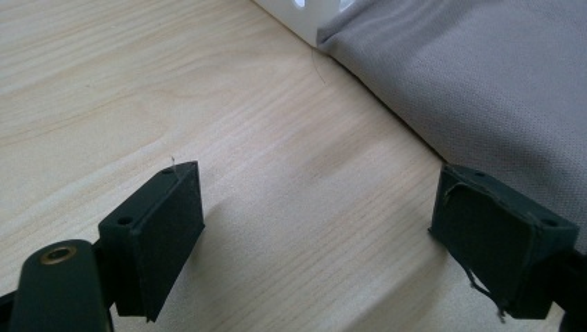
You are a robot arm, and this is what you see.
Along the camera's viewing axis, how much farther is the spot at [190, 25] than the spot at [305, 165]? Give it in cm.

4

Work out how far the garment at [486, 90] is from the camera's viewpoint. Give it in cm.

10

Next: the spot at [417, 270] or the spot at [68, 54], which is closer to the camera?

spot at [417, 270]

Determine the additional camera distance of the spot at [122, 158] over the spot at [129, 209]. Give it in cm.

5

Give the 3D distance separating the spot at [129, 209] and the garment at [486, 90]. Give it in cm.

11

What's the range from the camera to the spot at [553, 119]? Give it in cm.

9

How much is the distance from the spot at [417, 270] to the spot at [68, 54]? Give it in cm.

18

